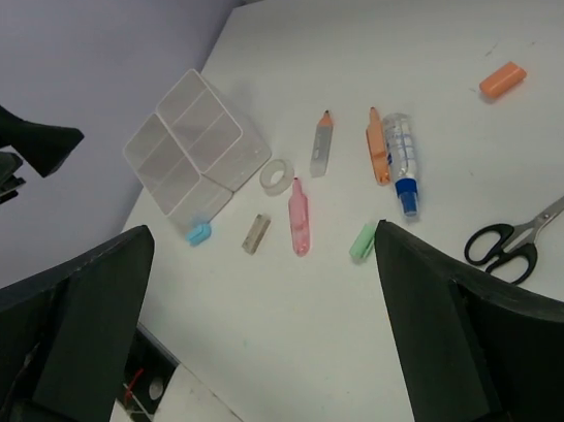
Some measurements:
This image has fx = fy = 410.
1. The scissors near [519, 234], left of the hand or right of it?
right
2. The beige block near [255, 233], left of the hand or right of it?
left
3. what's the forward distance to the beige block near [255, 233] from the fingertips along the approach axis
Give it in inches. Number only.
9
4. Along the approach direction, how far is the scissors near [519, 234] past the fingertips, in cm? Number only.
11
